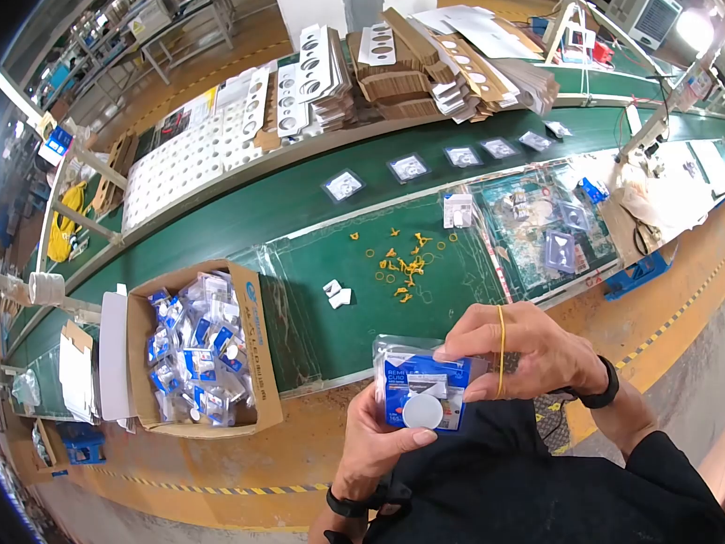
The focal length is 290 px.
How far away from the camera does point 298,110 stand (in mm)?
836

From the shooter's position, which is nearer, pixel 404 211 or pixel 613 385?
pixel 613 385

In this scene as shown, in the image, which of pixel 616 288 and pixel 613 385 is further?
pixel 616 288

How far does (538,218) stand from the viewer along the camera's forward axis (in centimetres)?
69.6

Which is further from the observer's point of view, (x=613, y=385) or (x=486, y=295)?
(x=486, y=295)

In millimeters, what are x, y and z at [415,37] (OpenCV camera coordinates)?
(120, -607, 551)

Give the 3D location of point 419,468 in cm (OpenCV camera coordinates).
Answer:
(7.5, 28.0, 33.5)

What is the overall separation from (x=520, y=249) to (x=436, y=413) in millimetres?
615

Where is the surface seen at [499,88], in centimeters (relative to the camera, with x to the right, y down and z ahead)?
(37.0, -51.4, 61.4)

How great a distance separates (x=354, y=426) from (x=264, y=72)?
123.3 cm

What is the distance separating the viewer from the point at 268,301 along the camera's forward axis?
2.391 ft

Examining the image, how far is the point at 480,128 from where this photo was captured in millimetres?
787

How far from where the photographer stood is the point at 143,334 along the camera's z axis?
653 millimetres

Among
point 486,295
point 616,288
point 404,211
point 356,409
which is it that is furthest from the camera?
point 616,288

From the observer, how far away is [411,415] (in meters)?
0.230

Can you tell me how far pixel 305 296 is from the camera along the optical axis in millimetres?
725

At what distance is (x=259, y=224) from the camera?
79.3 cm

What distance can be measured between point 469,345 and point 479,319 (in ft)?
0.089

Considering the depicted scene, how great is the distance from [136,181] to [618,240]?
6.018 feet

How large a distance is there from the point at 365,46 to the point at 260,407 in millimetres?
953

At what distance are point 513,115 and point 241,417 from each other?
3.956 feet

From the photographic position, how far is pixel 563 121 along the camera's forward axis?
0.752 meters

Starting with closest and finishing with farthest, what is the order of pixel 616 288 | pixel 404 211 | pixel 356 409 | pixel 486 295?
pixel 356 409, pixel 486 295, pixel 404 211, pixel 616 288
